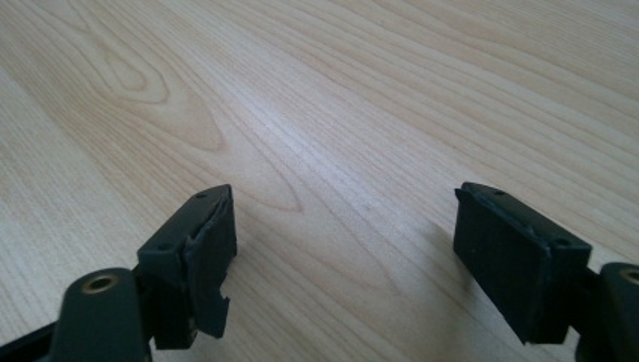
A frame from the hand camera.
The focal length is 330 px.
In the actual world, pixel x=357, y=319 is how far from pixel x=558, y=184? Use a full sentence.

Between pixel x=357, y=319 and pixel x=558, y=184, the distance is 93 mm.

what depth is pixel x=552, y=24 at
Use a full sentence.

The camera sees pixel x=552, y=24 at a depth of 166 mm.

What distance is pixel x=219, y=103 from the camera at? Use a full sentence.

The distance between the lens and pixel x=219, y=103 is 141 mm.

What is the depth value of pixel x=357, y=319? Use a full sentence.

The distance from the camera to pixel x=357, y=319 comes out to 102 mm.

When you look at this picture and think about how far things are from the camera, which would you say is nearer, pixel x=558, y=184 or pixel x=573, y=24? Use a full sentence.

For pixel x=558, y=184 versus pixel x=573, y=24, closer to the camera is pixel x=558, y=184.

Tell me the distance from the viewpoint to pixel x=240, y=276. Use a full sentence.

The estimated depth of pixel x=240, y=276 from the camera is 108 mm.

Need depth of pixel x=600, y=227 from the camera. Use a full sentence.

Along the camera's viewing axis, pixel x=600, y=227 is 117 mm out.

